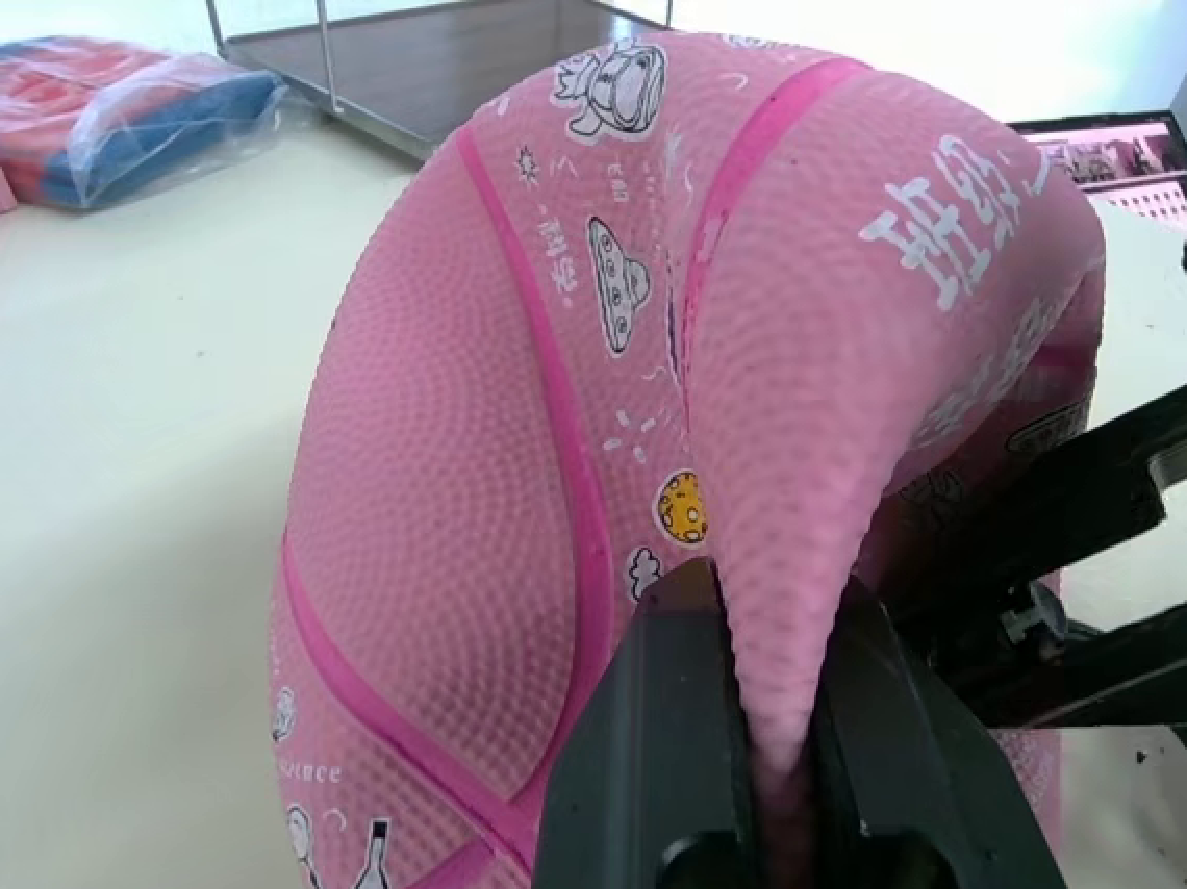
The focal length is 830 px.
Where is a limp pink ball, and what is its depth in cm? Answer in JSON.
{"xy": [625, 375], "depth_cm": 11.1}
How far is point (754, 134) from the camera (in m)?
0.081
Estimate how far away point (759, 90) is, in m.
0.086
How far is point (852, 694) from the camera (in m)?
0.064
